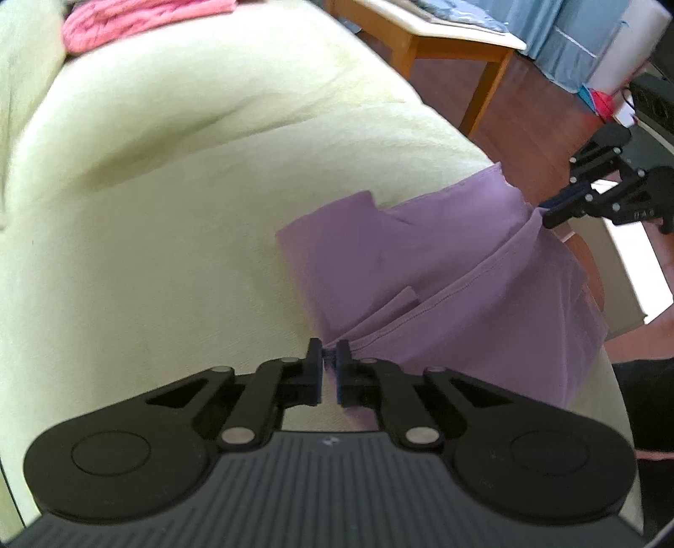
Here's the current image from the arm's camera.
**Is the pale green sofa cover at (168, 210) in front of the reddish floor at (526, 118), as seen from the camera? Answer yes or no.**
Yes.

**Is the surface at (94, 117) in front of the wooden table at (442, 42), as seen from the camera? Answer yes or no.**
Yes.

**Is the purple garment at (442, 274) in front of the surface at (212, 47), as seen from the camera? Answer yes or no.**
Yes.

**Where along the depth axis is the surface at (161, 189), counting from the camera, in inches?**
9.0 inches.

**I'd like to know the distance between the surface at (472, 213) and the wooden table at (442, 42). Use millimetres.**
493 millimetres.

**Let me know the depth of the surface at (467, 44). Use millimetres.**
489 millimetres.

